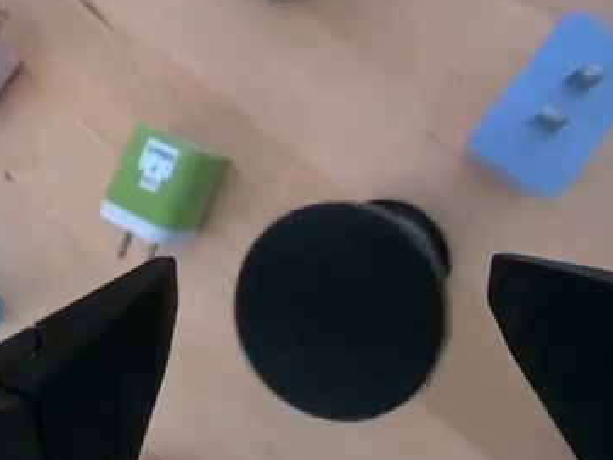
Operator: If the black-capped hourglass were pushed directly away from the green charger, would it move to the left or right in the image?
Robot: right
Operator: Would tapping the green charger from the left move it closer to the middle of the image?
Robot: yes
